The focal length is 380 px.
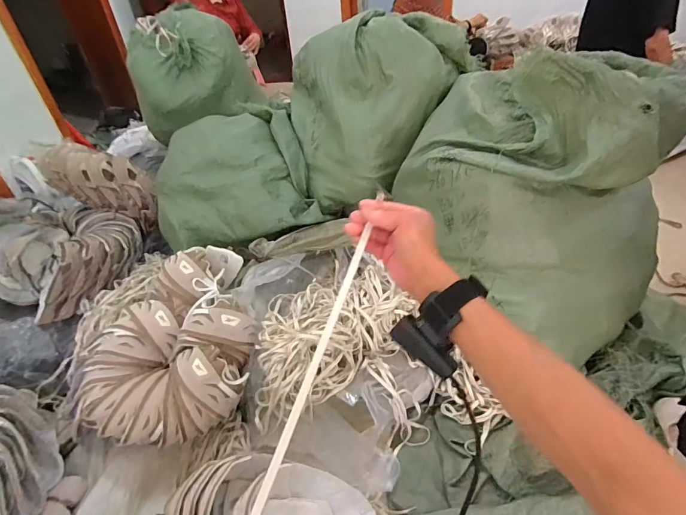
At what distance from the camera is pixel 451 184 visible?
31.61 inches

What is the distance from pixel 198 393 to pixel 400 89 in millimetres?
867

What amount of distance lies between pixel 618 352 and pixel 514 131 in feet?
1.77

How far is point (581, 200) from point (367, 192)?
0.51 m

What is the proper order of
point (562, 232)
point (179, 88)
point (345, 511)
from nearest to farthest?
point (345, 511), point (562, 232), point (179, 88)

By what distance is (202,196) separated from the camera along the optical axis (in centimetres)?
107.3

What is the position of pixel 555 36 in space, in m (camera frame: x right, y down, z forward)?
(1.241, -1.290, 2.204)

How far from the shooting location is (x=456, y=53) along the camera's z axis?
3.398 feet

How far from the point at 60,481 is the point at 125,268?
0.56 m

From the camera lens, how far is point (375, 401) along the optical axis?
0.78m

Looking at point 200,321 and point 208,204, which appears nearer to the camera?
point 200,321

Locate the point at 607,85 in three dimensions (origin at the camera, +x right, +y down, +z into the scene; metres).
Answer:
(0.474, -0.307, 0.674)

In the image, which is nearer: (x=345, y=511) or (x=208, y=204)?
(x=345, y=511)

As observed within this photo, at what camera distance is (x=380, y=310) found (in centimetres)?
81.7

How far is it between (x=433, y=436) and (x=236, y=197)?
79.1 centimetres

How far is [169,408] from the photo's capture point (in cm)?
73.2

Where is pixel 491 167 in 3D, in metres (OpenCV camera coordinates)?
(0.298, -0.180, 0.754)

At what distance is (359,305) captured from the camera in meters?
0.84

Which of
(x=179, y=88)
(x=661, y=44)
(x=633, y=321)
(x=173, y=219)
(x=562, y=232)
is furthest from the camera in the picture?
(x=661, y=44)

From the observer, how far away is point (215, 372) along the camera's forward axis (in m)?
0.73

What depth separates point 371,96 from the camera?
102.6cm

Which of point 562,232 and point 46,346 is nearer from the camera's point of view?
point 562,232

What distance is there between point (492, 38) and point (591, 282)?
2.02m
